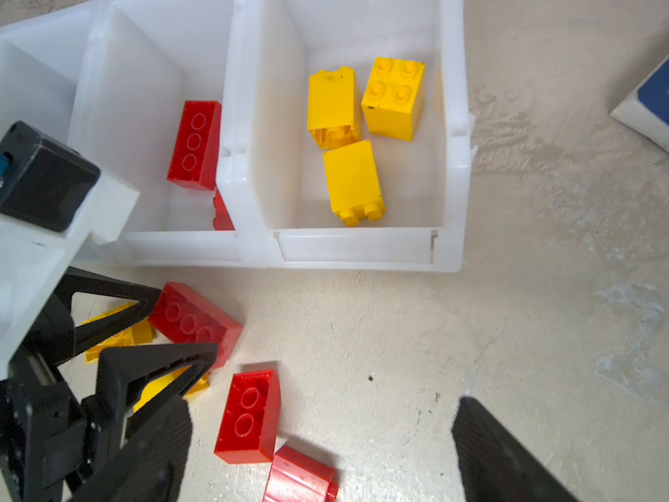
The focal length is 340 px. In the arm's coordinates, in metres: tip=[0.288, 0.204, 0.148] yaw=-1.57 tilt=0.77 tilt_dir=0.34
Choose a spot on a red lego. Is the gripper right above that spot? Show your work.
Red lego: at (253, 403)
Going straight down, the gripper lands at: (384, 364)
Error right in the picture ≈ -0.084 m
Error up in the picture ≈ -0.024 m
Picture right, in the arm's axes = (cos(yaw), sin(yaw)) = (cos(-1.57), sin(-1.57)) = (0.001, -1.000)
Picture up, in the arm's axes = (-sin(yaw), cos(yaw)) = (1.000, 0.001)
Move = error right * picture right + error up * picture up = -0.084 * (0.001, -1.000) + (-0.024) * (1.000, 0.001) = (-0.024, 0.084) m
New position = tip + move = (0.288, 0.204) + (-0.024, 0.084) = (0.264, 0.288) m
Distance to move = sqrt((-0.024)^2 + 0.084^2) = 0.087 m
Lined up (within 0.02 m)? 0.087 >= 0.02, so no
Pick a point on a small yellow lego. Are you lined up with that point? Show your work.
Small yellow lego: at (392, 102)
Going straight down, the gripper lands at: (384, 364)
Error right in the picture ≈ 0.019 m
Error up in the picture ≈ 0.147 m
Picture right, in the arm's axes = (cos(yaw), sin(yaw)) = (cos(-1.57), sin(-1.57)) = (0.001, -1.000)
Picture up, in the arm's axes = (-sin(yaw), cos(yaw)) = (1.000, 0.001)
Move = error right * picture right + error up * picture up = 0.019 * (0.001, -1.000) + 0.147 * (1.000, 0.001) = (0.147, -0.019) m
New position = tip + move = (0.288, 0.204) + (0.147, -0.019) = (0.435, 0.185) m
Distance to move = sqrt(0.147^2 + (-0.019)^2) = 0.148 m
Lined up (within 0.02 m)? 0.148 >= 0.02, so no
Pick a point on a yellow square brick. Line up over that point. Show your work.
Yellow square brick: at (333, 106)
Going straight down, the gripper lands at: (384, 364)
Error right in the picture ≈ -0.020 m
Error up in the picture ≈ 0.155 m
Picture right, in the arm's axes = (cos(yaw), sin(yaw)) = (cos(-1.57), sin(-1.57)) = (0.001, -1.000)
Picture up, in the arm's axes = (-sin(yaw), cos(yaw)) = (1.000, 0.001)
Move = error right * picture right + error up * picture up = -0.020 * (0.001, -1.000) + 0.155 * (1.000, 0.001) = (0.155, 0.020) m
New position = tip + move = (0.288, 0.204) + (0.155, 0.020) = (0.443, 0.224) m
Distance to move = sqrt(0.155^2 + 0.020^2) = 0.156 m
Lined up to begin with (within 0.02 m)? 0.156 >= 0.02, so no
